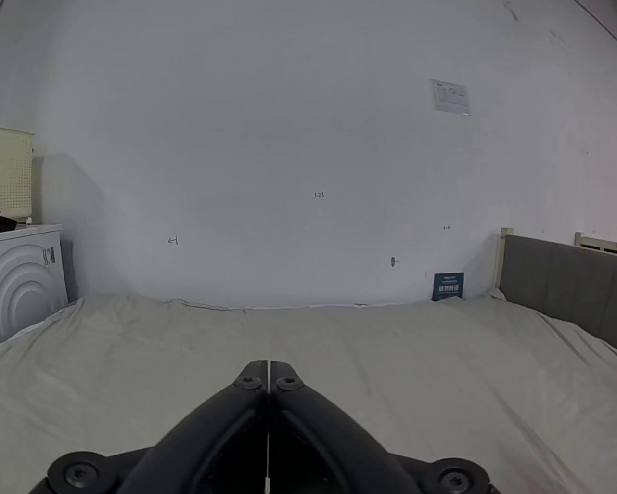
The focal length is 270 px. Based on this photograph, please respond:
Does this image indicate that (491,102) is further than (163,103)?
Yes

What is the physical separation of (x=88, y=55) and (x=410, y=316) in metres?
2.09

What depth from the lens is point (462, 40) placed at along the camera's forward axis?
1.08m

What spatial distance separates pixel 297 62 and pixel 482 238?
122.4 cm

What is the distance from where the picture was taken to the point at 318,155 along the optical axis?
1127mm

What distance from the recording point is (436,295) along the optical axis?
4.100 feet

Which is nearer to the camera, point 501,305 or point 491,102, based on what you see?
point 501,305

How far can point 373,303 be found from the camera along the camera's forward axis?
4.040 feet

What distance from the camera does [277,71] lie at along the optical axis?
3.464 feet

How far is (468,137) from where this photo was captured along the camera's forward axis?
116.5 centimetres

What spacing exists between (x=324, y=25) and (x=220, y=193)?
95.7 centimetres

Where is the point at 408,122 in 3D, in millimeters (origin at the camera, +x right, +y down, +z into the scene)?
(475, -565, 1134)

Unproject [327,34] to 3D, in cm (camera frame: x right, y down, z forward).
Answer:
(12.0, -99.2, 104.2)

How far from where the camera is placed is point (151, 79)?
3.296ft

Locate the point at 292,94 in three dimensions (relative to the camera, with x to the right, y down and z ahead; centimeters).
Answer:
(-5.3, -66.7, 107.8)

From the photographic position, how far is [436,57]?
1.09m

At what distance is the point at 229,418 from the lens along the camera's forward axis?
0.07 meters

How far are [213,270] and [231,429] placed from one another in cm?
116.6

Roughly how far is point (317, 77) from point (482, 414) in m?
1.31

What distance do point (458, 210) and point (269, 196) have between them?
2.948 feet

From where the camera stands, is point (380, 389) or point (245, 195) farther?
point (245, 195)
